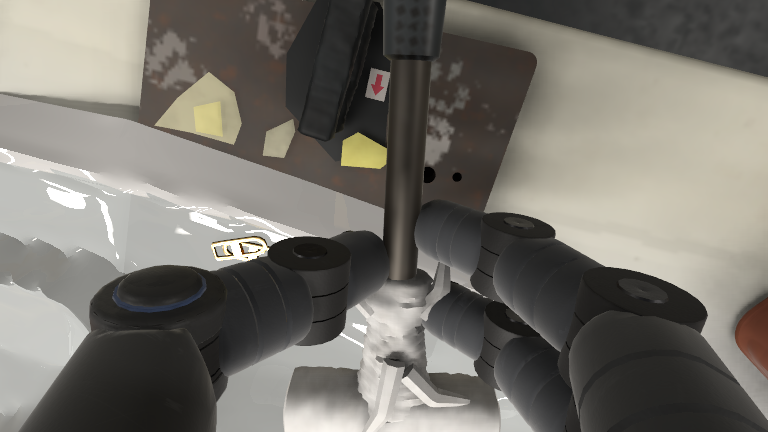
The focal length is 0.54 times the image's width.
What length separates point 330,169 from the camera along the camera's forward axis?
211 millimetres

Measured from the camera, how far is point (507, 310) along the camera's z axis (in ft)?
0.448

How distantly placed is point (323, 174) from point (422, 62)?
0.099 meters

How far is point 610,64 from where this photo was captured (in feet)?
0.651

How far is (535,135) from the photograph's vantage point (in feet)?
0.693

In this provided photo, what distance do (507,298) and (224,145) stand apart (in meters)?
0.158

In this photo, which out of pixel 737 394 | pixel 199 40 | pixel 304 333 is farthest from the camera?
pixel 199 40

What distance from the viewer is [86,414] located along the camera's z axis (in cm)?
6.0

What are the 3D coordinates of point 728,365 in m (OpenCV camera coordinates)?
(0.199, 0.086, 0.246)

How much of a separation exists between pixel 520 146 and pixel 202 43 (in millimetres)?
159

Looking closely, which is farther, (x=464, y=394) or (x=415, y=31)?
(x=464, y=394)

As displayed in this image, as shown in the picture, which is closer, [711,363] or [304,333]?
[711,363]

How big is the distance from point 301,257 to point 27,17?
0.205m

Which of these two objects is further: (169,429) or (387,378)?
(387,378)

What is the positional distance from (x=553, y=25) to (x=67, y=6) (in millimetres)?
231

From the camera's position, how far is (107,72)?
214 millimetres

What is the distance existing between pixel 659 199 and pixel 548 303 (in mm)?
160

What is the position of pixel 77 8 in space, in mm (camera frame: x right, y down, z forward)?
(-148, -100, 205)

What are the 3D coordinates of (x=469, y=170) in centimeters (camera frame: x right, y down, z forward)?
(4.1, -2.2, 20.7)

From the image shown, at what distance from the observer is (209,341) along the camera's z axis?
9.3cm

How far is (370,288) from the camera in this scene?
0.137 metres

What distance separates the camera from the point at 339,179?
0.212m

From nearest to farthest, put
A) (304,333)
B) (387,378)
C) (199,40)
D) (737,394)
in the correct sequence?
(737,394) → (304,333) → (387,378) → (199,40)
